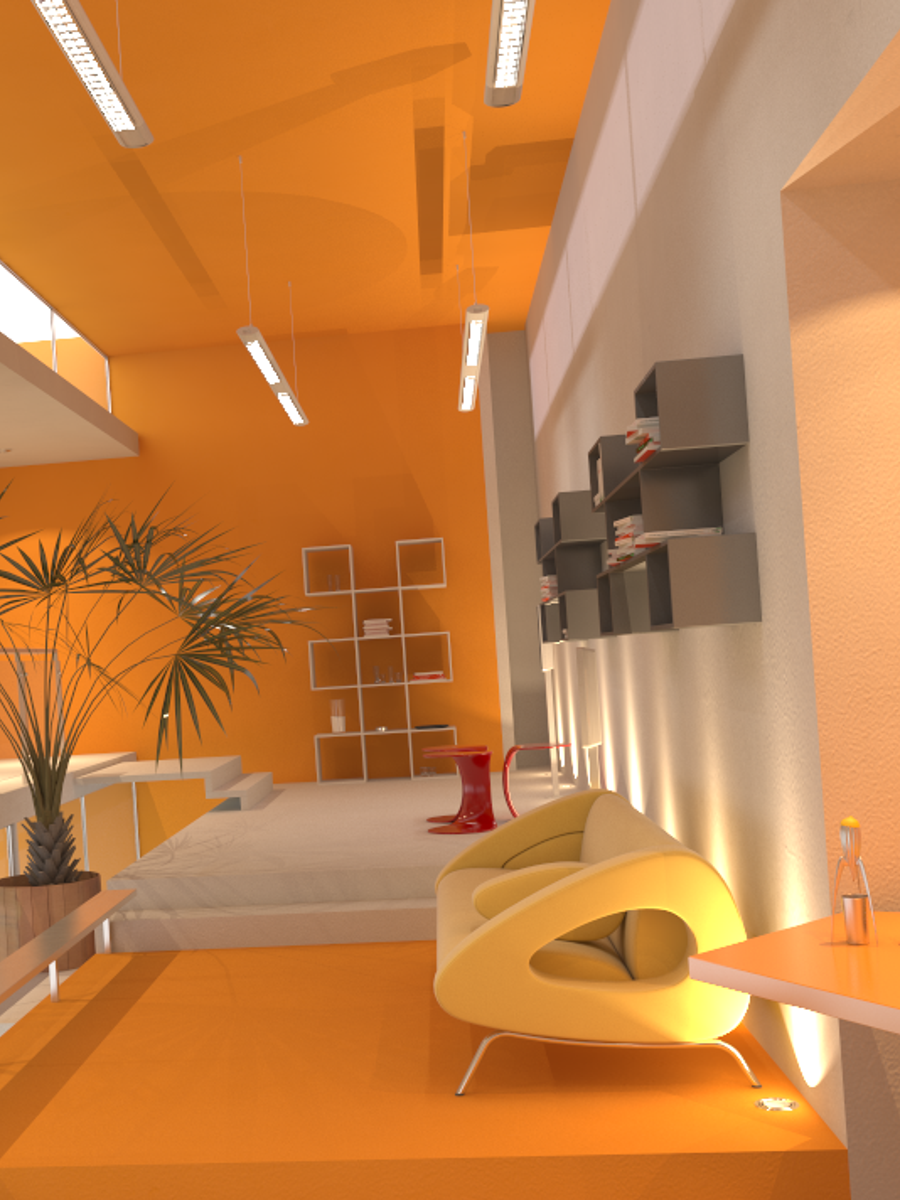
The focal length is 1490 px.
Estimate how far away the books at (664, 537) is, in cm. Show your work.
Edges: (632, 543), (722, 529)
Actual size ≈ 28.2 cm
Size in the image = √((722 - 632)² + (543 - 529)²) = 91 px
Distance from the camera = focal length × actual size / size in the image = 1490 × 28.2 / 91 = 461.7 cm
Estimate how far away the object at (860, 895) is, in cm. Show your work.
Edges: (843, 818), (864, 945)
Actual size ≈ 29.0 cm
Size in the image = √((864 - 843)² + (945 - 818)²) = 129 px
Distance from the camera = focal length × actual size / size in the image = 1490 × 29.0 / 129 = 335.0 cm
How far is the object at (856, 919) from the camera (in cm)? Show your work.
Edges: (854, 894), (856, 945)
Actual size ≈ 11.5 cm
Size in the image = √((856 - 854)² + (945 - 894)²) = 51 px
Distance from the camera = focal length × actual size / size in the image = 1490 × 11.5 / 51 = 336.0 cm
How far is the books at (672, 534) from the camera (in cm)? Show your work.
Edges: (633, 538), (722, 531)
Actual size ≈ 27.7 cm
Size in the image = √((722 - 633)² + (538 - 531)²) = 89 px
Distance from the camera = focal length × actual size / size in the image = 1490 × 27.7 / 89 = 463.7 cm
